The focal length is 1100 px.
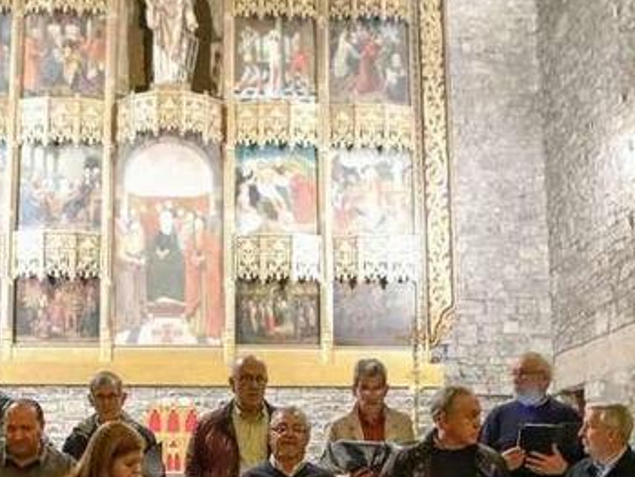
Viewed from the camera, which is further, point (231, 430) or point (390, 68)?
point (390, 68)

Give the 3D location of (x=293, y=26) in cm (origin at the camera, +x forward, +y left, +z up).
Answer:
(1370, 30, 257)

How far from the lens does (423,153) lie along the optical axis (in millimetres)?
13664

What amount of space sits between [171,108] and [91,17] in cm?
169

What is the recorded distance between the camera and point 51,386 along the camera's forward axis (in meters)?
12.3

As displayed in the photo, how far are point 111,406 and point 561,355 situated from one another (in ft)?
28.3

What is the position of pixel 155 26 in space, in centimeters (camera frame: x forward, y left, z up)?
(1330, 194, 252)

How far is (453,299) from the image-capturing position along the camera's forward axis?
521 inches

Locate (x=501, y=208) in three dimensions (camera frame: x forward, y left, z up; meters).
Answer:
(13.66, -2.22, 0.35)

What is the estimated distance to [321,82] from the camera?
13612 millimetres

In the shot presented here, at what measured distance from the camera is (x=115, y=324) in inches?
495

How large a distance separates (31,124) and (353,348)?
464 centimetres

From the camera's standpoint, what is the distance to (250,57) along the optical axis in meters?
13.6

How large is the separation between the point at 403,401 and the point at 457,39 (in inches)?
183

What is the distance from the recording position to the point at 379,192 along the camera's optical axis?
13419mm

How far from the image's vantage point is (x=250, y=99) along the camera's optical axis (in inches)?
528

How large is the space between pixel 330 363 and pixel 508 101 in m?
4.04

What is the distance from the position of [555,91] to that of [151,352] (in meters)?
5.70

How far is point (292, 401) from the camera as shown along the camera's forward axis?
1257cm

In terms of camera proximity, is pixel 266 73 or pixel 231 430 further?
pixel 266 73

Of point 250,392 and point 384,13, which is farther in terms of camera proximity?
point 384,13
